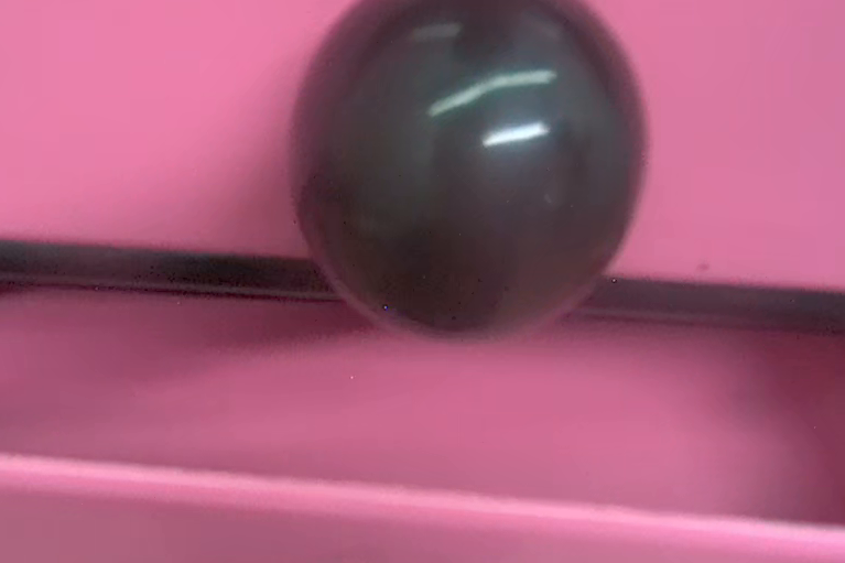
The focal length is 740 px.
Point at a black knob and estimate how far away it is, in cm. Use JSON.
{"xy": [469, 115], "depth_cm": 6.2}
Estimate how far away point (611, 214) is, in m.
0.07
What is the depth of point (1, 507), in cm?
9.1
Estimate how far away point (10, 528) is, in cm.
9.4
